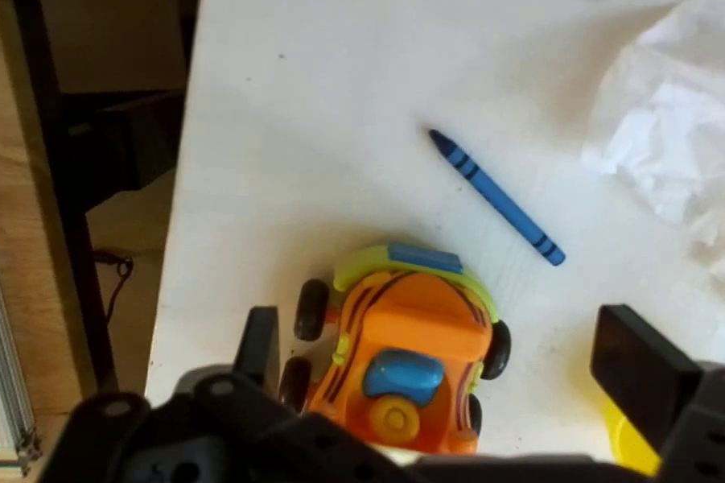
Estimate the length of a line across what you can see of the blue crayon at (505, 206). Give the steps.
Actual size: about 8.7 cm
Edge pixels: (429, 130), (562, 263)
Size in the image = sqrt((562 - 429)^2 + (263 - 130)^2) = 188 px
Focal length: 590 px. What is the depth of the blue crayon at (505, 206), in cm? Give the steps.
Distance from the camera = focal length * actual size / size in the image = 590 * 8.7 / 188 = 27.3 cm
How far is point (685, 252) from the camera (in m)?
0.27
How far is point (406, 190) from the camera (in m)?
0.27
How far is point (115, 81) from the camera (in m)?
1.11
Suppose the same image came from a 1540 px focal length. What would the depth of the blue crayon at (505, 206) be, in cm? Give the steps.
Distance from the camera = focal length * actual size / size in the image = 1540 * 8.7 / 188 = 71.3 cm
